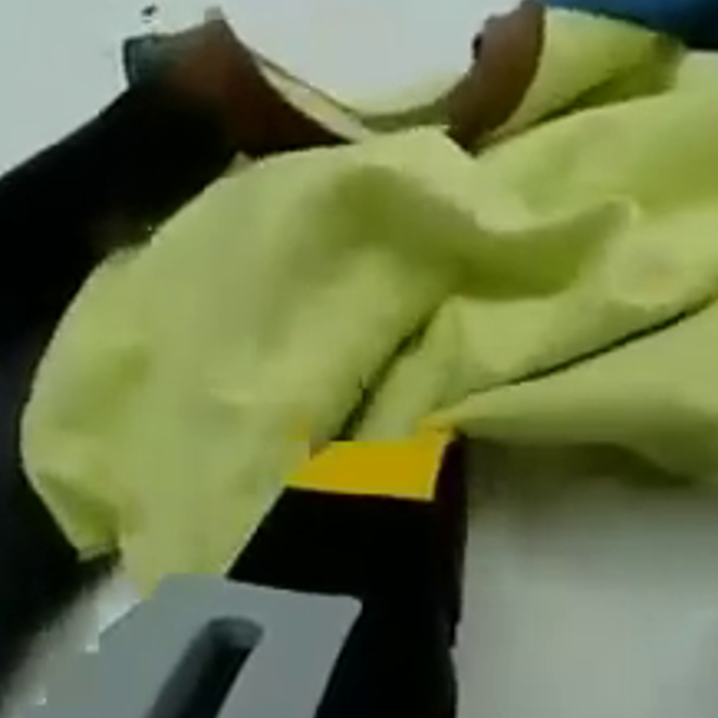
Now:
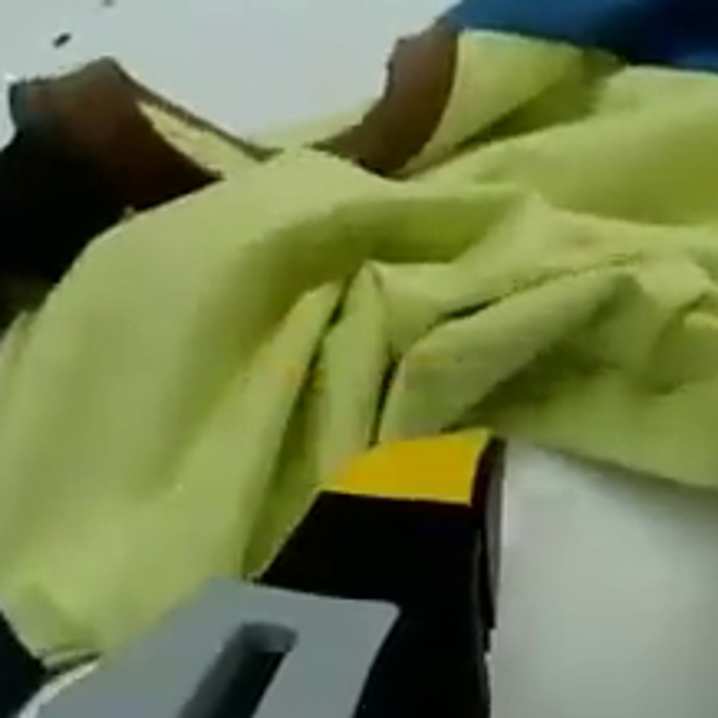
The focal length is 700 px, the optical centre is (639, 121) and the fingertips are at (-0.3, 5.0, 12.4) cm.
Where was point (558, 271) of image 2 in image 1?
[625, 242]
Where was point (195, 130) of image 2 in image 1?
[301, 88]
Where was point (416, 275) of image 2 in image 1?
[493, 240]
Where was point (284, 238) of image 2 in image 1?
[374, 200]
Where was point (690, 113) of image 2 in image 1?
out of view
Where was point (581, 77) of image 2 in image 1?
[655, 58]
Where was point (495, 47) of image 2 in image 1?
[578, 26]
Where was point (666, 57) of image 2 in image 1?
out of view
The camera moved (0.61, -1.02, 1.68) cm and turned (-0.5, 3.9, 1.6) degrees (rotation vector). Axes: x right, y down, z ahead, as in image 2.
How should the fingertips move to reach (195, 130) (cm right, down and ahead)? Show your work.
Match in image 1: (301, 88)
Lens distortion: too large to triangulate
Estimated depth: about 15.1 cm
Right of the camera: about -11.2 cm
Down from the camera: about 0.2 cm
From the fingertips = (right, down, depth) - fingertips = (-11.2, 0.2, 15.1) - (-0.3, 5.0, 12.4) = (-10.9, -4.8, 2.7) cm
Would the fingertips close on that exact spot? no
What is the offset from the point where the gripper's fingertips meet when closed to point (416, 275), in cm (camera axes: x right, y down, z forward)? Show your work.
Match in image 1: (493, 240)
Lens distortion: too large to triangulate
Estimated depth: about 14.3 cm
Right of the camera: about -4.8 cm
Down from the camera: about 3.3 cm
From the fingertips = (right, down, depth) - fingertips = (-4.8, 3.3, 14.3) - (-0.3, 5.0, 12.4) = (-4.5, -1.7, 1.9) cm
Would the fingertips close on that exact spot? no
